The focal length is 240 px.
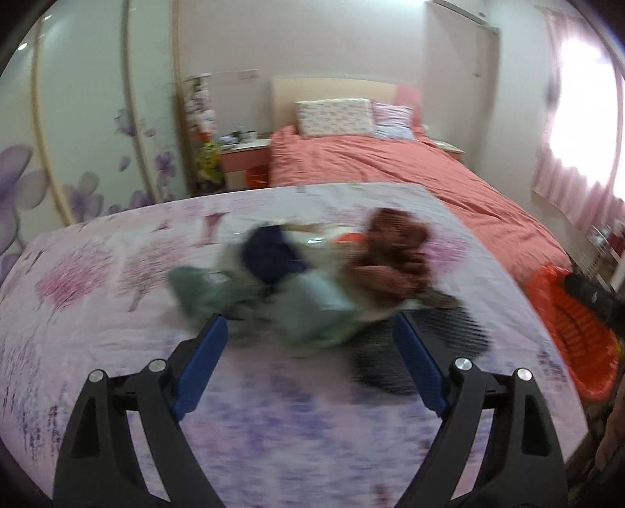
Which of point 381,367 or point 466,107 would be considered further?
point 466,107

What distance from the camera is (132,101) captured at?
921 millimetres

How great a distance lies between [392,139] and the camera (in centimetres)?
185.4

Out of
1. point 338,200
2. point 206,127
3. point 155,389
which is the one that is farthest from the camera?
point 206,127

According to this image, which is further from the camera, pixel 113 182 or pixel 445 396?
pixel 113 182

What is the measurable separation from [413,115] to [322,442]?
8.571 ft

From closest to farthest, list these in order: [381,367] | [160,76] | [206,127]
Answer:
[381,367], [160,76], [206,127]

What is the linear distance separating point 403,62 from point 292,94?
1202 mm

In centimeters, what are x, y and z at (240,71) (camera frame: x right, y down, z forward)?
(-63.4, -161.9, 159.3)

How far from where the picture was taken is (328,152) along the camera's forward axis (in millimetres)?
1490

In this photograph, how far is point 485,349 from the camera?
183 mm

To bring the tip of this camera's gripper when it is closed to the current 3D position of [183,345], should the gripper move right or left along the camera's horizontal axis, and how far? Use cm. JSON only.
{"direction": "left", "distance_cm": 5.1}

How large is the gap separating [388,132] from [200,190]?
183.9cm

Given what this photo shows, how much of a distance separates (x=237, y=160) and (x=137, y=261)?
1750mm

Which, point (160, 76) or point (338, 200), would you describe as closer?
point (338, 200)

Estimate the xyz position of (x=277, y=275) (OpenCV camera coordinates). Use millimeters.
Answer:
(-28, 16, 193)

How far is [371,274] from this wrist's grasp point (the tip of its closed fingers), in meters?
0.074

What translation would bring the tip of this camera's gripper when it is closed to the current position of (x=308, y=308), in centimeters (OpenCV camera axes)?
(-0.2, 0.5, 4.5)

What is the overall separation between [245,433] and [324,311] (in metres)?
0.116

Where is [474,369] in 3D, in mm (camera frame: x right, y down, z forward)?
(56, 40, 62)

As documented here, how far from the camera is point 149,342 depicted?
0.193 metres

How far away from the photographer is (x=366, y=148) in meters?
1.602

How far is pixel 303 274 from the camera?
0.180 metres

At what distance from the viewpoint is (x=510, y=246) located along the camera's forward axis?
719 millimetres

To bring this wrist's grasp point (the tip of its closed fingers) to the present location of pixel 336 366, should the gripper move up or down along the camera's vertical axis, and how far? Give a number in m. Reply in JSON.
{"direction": "down", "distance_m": 0.059}

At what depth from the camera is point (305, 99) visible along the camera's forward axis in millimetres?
1796

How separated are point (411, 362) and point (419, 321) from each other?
0.149 m
